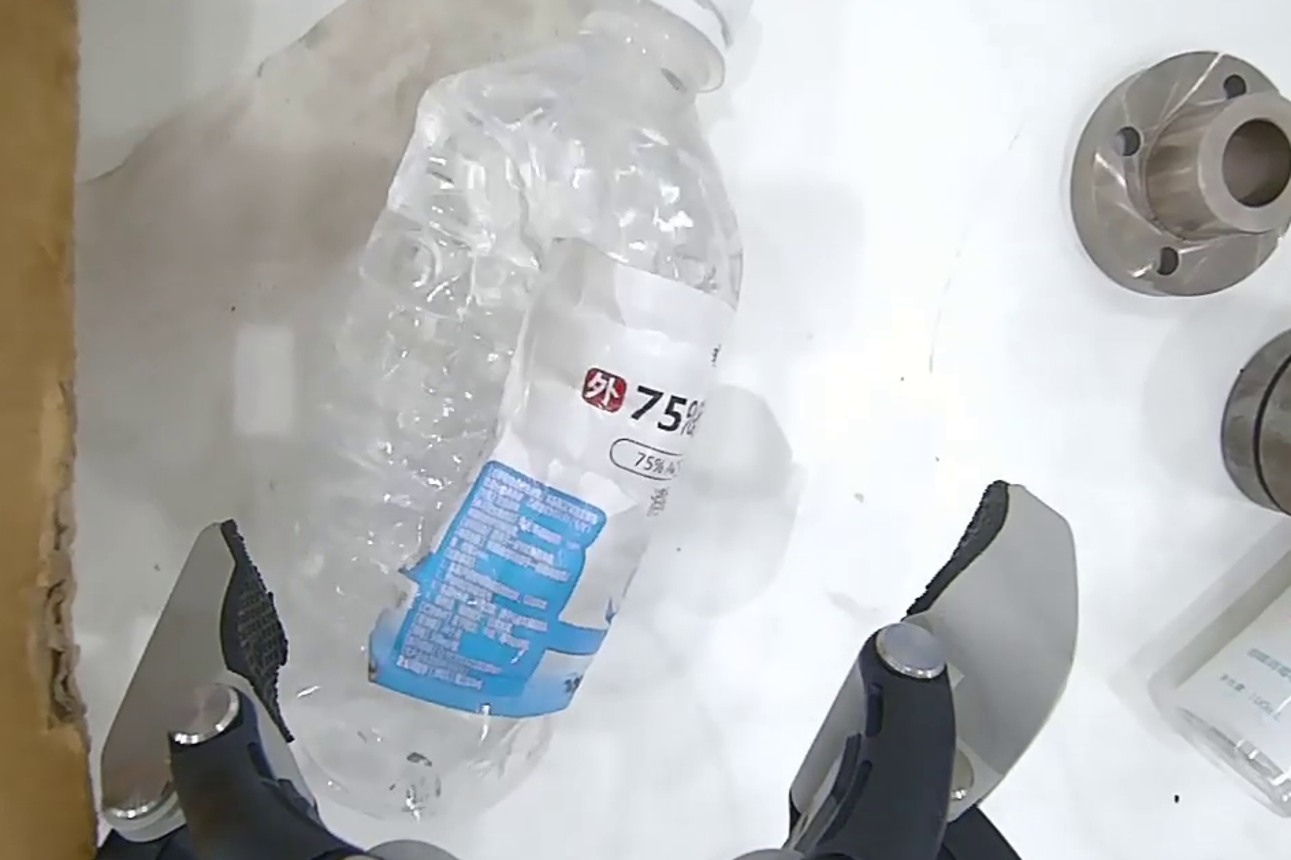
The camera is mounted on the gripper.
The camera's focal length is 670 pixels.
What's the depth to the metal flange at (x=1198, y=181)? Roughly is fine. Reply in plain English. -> Relative to the camera, the metal flange at (x=1198, y=181) sits at a depth of 13 centimeters.
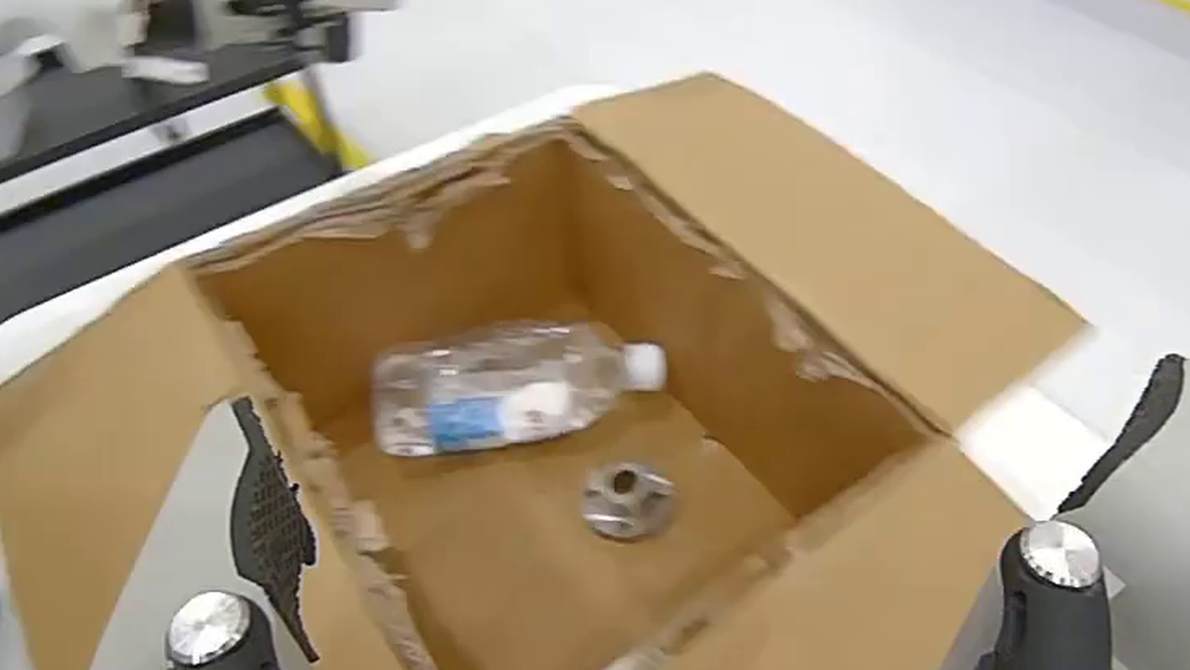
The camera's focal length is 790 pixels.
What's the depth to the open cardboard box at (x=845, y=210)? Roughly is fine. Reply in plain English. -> Relative to the camera, the open cardboard box at (x=845, y=210) sits at a depth of 44 centimeters.
